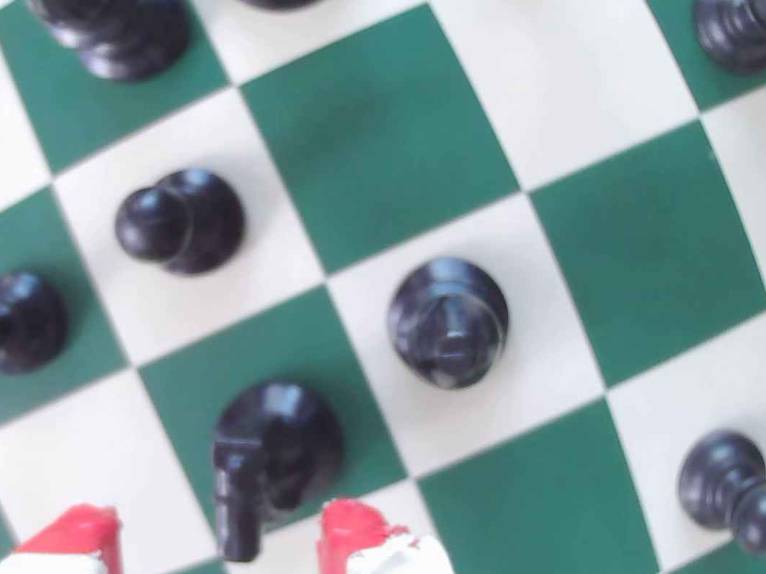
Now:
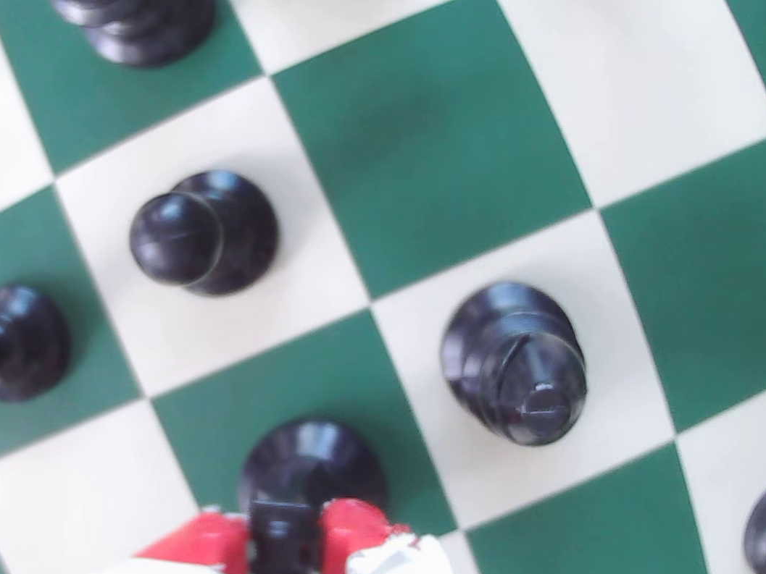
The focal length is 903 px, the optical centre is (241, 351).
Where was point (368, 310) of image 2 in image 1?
[324, 285]
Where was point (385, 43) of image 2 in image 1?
[335, 55]
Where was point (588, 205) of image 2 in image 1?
[517, 189]
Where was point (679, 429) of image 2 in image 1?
[608, 385]
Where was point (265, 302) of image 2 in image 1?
[235, 281]
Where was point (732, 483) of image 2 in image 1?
[663, 435]
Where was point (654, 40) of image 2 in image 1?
[576, 42]
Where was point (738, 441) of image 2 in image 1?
[666, 398]
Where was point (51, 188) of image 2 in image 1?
[49, 188]
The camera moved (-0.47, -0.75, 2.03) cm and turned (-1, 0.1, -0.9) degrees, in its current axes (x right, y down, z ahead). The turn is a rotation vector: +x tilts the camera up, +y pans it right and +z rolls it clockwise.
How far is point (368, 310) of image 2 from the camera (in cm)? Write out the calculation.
In image 1: (324, 285)
Lens distortion: small
With the camera's turn undone = (324, 285) rotated by (1, -0.1, 0.9) degrees = (324, 270)
Parallax in x = 324 − 368 = -44 px
Pixels from centre = 324 − 241 = 83 px
Depth = (focal length × move right − pixels from centre × move ahead) / parallax = (903 × (-0.47) − 83 × 2.03) / (-44) = (-424.41 − 168.49) / (-44) = -592.9 / (-44) = 13.5 cm
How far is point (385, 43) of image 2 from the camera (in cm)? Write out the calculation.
In image 1: (335, 55)
Lens distortion: too large to triangulate
Estimated depth ≈ 12.5 cm
